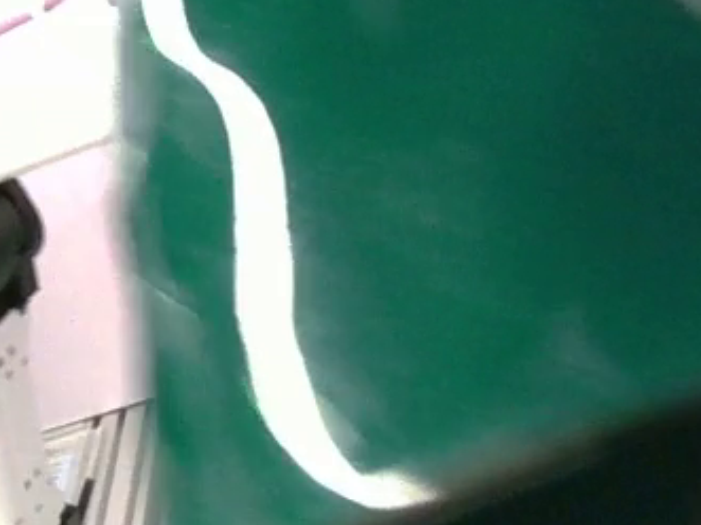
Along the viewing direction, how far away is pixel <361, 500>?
Its depth is about 7.7 centimetres.
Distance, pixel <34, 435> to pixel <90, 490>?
Estimated: 32.9 centimetres.
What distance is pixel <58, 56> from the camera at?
Its depth is about 33.9 centimetres.
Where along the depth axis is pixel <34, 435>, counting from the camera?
The camera is 55.1 centimetres from pixel <34, 435>.
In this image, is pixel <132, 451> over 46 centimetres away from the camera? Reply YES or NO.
YES.
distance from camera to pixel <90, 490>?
Roughly 85.6 centimetres.
